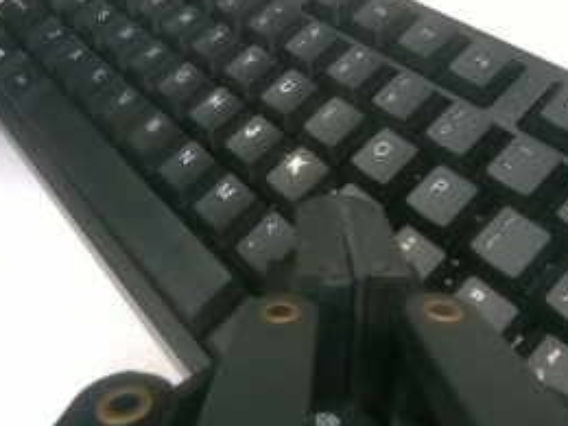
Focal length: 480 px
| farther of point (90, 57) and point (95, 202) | Point (90, 57). |
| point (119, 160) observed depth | 5.9 inches. |
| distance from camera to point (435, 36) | 5.5 inches. |
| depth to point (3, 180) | 7.2 inches. |
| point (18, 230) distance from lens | 6.6 inches. |
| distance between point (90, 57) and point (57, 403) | 4.7 inches. |
